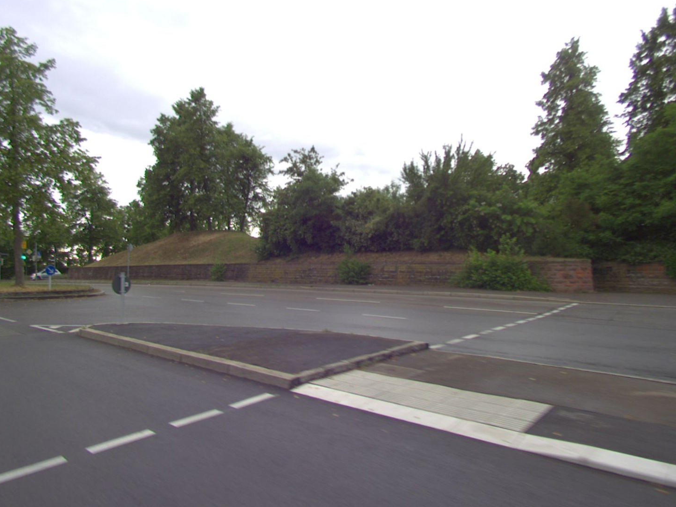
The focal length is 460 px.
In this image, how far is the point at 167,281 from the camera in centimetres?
3055

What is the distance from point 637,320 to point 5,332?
13.4 metres

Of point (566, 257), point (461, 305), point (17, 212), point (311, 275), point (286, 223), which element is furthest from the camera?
point (286, 223)

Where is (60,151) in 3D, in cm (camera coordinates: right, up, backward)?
(-1293, 464, -2114)

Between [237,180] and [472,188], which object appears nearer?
[472,188]

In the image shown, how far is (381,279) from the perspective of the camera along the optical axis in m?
24.3

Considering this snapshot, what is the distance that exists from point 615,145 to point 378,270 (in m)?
21.8

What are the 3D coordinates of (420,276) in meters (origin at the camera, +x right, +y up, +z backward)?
(4.03, -1.10, -22.96)

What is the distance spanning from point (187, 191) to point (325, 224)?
2316 cm

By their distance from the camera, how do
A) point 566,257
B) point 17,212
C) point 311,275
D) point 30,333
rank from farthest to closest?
1. point 311,275
2. point 17,212
3. point 566,257
4. point 30,333

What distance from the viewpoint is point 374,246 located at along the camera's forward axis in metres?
26.1

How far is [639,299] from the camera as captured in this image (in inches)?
583

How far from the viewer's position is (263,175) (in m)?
48.9

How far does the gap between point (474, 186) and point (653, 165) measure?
742 centimetres

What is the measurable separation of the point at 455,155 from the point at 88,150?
1834cm

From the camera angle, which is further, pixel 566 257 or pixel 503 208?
pixel 503 208

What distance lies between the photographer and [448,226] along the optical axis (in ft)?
75.9

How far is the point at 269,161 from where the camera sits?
49.7m

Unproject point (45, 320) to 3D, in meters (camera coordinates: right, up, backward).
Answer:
(-7.04, -1.56, -10.92)

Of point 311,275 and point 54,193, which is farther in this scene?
point 311,275

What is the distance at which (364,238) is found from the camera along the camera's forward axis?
26451 mm

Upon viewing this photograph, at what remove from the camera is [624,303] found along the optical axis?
14.1 m

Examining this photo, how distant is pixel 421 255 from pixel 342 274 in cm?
433
